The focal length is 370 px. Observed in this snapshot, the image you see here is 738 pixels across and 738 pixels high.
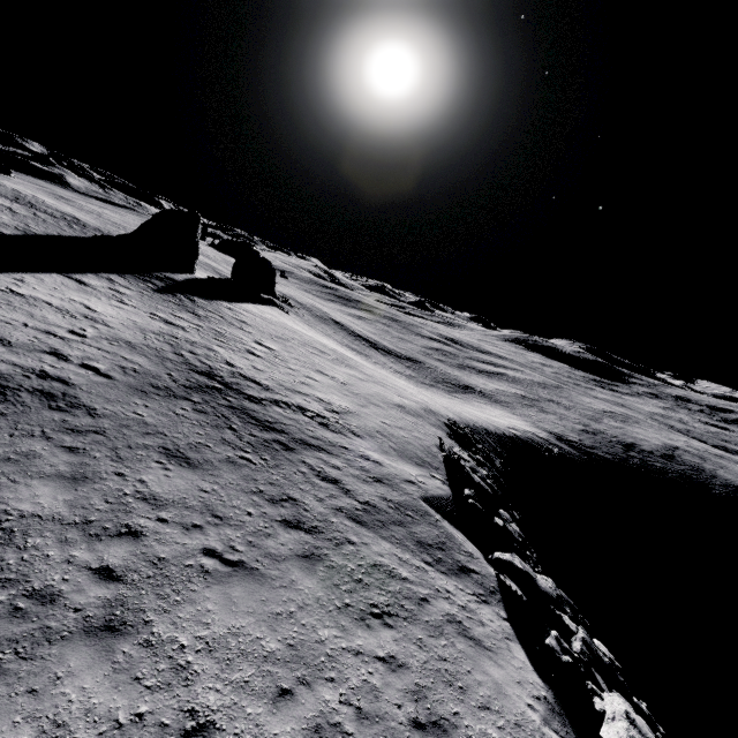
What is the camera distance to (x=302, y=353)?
28562mm

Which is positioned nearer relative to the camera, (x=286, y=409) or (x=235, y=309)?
(x=286, y=409)

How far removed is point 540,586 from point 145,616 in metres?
10.8

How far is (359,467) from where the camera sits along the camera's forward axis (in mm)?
14508

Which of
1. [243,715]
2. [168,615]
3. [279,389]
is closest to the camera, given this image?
[243,715]

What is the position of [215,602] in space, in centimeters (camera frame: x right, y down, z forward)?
(-301, 457, 722)

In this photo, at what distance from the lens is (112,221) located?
4912 cm

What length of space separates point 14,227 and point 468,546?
36.1m

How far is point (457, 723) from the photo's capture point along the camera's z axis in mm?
6699

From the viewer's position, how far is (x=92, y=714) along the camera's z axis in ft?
16.7

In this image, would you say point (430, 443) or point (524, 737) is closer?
point (524, 737)

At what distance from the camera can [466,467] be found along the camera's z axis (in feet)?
60.3

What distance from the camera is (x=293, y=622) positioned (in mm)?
7418

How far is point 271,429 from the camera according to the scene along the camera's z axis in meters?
14.7

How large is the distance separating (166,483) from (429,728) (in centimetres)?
788

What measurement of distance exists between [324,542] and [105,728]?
17.8 feet

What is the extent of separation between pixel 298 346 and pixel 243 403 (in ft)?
48.2

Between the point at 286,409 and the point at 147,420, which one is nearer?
the point at 147,420

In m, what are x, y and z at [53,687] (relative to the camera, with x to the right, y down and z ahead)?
(-4.44, 4.49, 5.20)

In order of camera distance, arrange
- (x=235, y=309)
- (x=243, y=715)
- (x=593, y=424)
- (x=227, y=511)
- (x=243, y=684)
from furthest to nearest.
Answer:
(x=593, y=424) > (x=235, y=309) > (x=227, y=511) > (x=243, y=684) > (x=243, y=715)

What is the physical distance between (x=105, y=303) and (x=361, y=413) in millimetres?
15518

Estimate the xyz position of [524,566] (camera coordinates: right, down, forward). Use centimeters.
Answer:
(489, 623, 1162)

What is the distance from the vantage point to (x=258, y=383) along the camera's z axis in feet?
60.9
